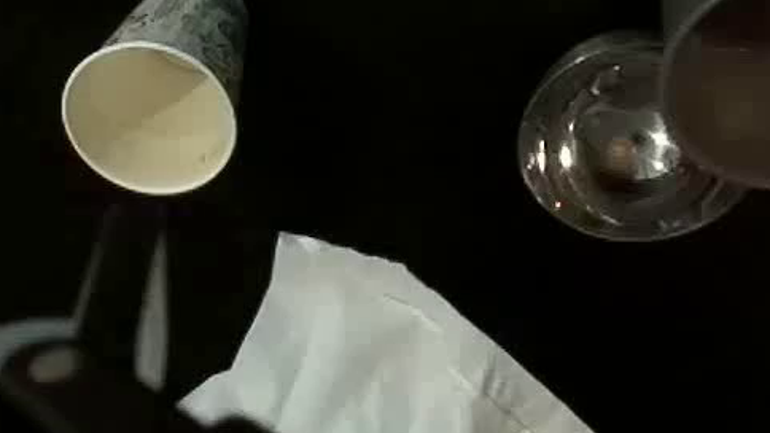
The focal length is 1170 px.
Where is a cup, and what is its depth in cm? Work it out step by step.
Position in the image: (148, 97)
Opposite edges: (97, 171), (246, 18)
Apparent span = sqrt((246 - 97)^2 + (171 - 18)^2) = 214 px
True span: about 11.4 cm
Depth = focal length * true span / apparent span = 1170 * 11.4 / 214 = 62.3 cm
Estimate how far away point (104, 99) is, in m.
0.62
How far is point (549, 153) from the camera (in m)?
0.62
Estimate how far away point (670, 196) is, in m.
0.62
